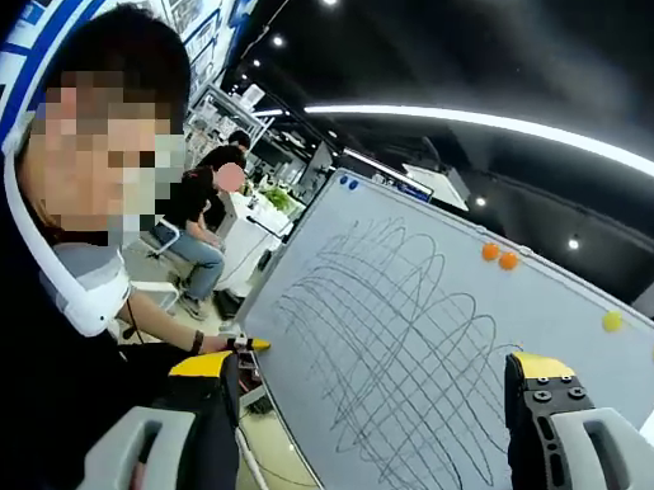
camera depth of pixel (395,144) (cm)	383
far object pixel (574,207) vs pixel (217,94)	pixel (217,94)
sensor-to-pixel (469,47) distance (cm)	149
pixel (257,158) depth from viewpoint (cm)	481
depth reading for pixel (381,105) (cm)	284
direct distance pixel (381,105)–pixel (574,207) (cm)	259
depth reading for pixel (563,133) (cm)	113
